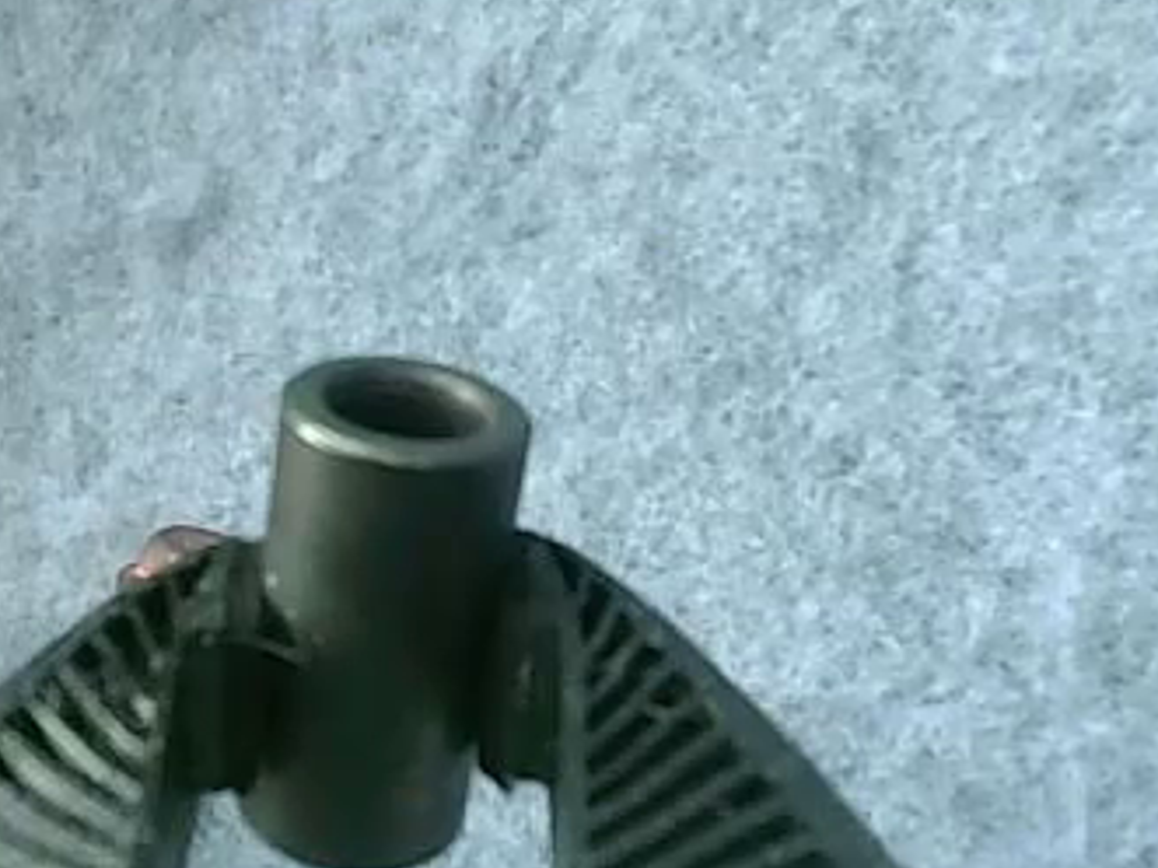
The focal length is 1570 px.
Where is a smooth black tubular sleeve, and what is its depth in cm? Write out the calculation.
Pixel: (390, 554)
Edges: (266, 600), (488, 631)
Apparent span = √((488 − 266)² + (631 − 600)²) = 224 px
Actual span ≈ 1.7 cm
Depth = focal length × actual span ÷ apparent span = 1570 × 1.7 ÷ 224 = 11.9 cm
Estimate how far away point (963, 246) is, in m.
0.19
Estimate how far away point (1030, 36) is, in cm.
18.5
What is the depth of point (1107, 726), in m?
0.17
